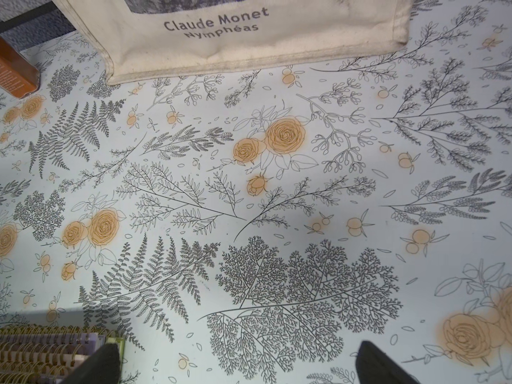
* **the cream tote bag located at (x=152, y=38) forward offset from the fingertips along the tool axis:** 27.0cm
* **fingertip-to-cream tote bag lateral offset:** Left 9.6cm
* **Up/down to aim the fingers at the cream tote bag (camera frame):** Up
